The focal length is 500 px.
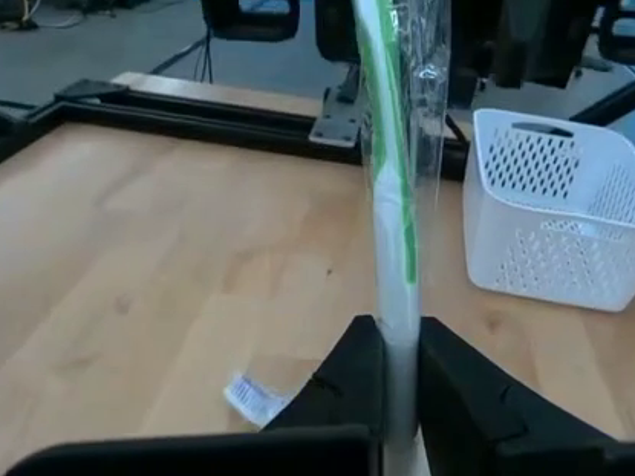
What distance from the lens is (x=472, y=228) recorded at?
15.60 inches

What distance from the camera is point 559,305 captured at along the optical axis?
377 mm

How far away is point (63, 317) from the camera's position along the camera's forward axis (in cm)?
33.6

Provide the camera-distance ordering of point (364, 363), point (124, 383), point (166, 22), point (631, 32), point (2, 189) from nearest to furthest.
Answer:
point (364, 363) < point (631, 32) < point (124, 383) < point (2, 189) < point (166, 22)

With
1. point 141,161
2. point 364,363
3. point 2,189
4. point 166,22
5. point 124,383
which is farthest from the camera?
point 166,22

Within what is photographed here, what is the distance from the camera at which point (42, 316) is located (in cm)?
33.6

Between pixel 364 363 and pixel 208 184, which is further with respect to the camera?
pixel 208 184

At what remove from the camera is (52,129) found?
1.831 feet

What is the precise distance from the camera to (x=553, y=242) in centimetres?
34.1

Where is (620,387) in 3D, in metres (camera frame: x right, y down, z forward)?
(0.202, 0.100, 0.312)

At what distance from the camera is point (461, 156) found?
53.4 cm

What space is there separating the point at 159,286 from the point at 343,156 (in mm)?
259

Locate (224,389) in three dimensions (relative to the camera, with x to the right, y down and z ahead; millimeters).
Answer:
(-55, 90, 297)

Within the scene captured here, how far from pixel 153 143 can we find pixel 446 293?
35.8 cm

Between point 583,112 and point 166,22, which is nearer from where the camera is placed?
point 583,112

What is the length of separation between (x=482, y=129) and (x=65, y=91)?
473 mm

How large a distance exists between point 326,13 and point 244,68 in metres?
3.32

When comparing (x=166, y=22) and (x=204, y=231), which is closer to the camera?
(x=204, y=231)

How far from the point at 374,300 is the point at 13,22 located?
14.407 feet

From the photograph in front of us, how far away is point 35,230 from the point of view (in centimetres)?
41.2

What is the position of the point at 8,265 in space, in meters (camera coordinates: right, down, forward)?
(-0.224, 0.020, 0.375)

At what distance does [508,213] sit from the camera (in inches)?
13.18

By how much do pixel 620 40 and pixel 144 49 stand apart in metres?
3.89
